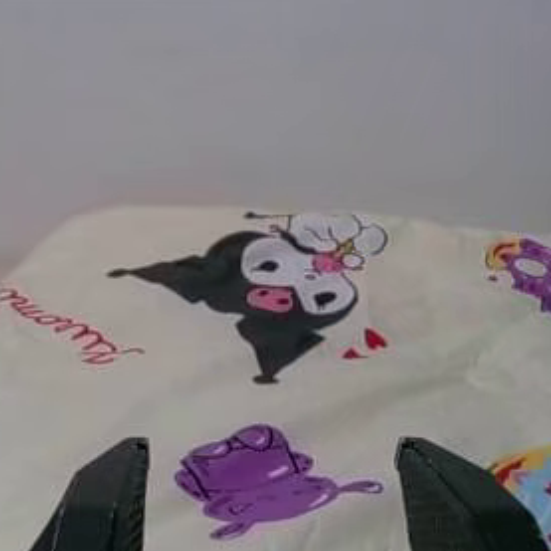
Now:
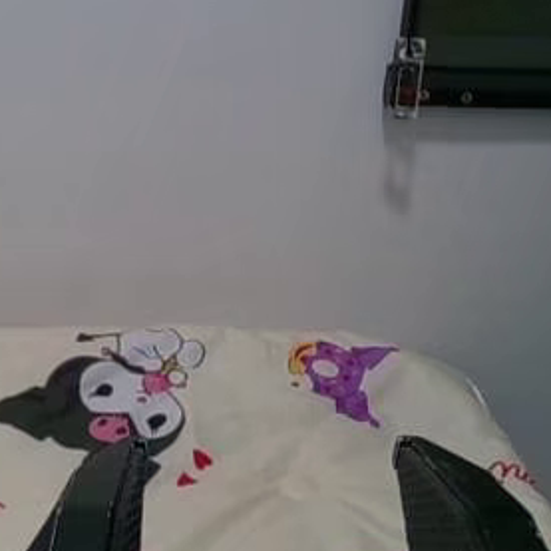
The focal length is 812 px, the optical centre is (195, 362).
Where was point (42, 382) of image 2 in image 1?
[202, 252]
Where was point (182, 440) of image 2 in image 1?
[351, 318]
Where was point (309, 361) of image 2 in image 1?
[511, 258]
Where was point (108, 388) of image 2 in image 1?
[273, 265]
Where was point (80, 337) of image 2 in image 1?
[248, 215]
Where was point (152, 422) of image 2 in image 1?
[319, 299]
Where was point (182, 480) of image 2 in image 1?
[348, 354]
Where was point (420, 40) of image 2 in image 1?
out of view
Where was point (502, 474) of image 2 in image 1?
out of view
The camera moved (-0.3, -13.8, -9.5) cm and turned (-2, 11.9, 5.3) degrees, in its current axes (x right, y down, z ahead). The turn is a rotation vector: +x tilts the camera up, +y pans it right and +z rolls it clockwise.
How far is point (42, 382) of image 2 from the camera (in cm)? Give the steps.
Match in image 1: (202, 252)
Lens distortion: small
Corrected for the turn = (202, 252) rotated by (2, -11.9, -5.3) degrees = (19, 228)
Shift in y = 228 - 382 = -154 px
Pixels from centre = 228 - 362 = -134 px
Depth = (focal length * move down - pixels from centre * move ahead) / shift = (812 * (-13.8) - (-134) * (-9.5)) / (-154) = (-11205.6 - 1273) / (-154) = -12478.6 / (-154) = 81.0 cm
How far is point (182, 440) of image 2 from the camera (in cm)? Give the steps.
Match in image 1: (351, 318)
Lens distortion: small
Corrected for the turn = (351, 318) rotated by (2, -11.9, -5.3) degrees = (175, 284)
Shift in y = 284 - 440 = -156 px
Pixels from centre = 284 - 362 = -78 px
Depth = (focal length * move down - pixels from centre * move ahead) / shift = (812 * (-13.8) - (-78) * (-9.5)) / (-156) = (-11205.6 - 741) / (-156) = -11946.6 / (-156) = 76.6 cm
